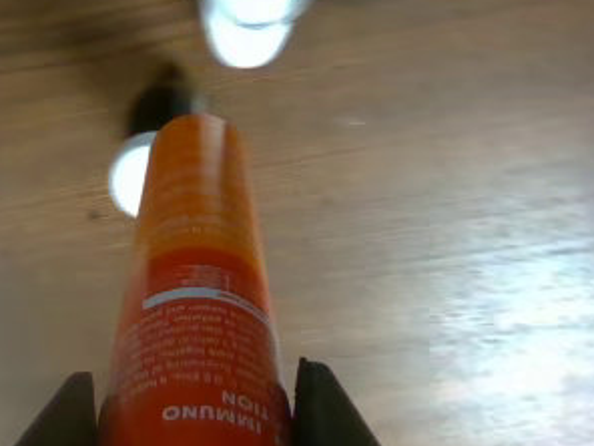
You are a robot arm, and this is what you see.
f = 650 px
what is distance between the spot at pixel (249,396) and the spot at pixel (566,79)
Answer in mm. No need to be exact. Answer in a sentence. The 3D distance between the spot at pixel (249,396) and the spot at pixel (566,79) comes to 314 millimeters.
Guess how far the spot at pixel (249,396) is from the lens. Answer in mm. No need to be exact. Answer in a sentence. The spot at pixel (249,396) appears at a camera distance of 83 millimeters.
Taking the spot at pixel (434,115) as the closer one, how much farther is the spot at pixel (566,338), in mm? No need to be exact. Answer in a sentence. Behind the spot at pixel (434,115), at a greater camera distance, sits the spot at pixel (566,338), by 55 millimeters.
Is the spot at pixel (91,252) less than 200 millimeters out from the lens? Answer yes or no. no
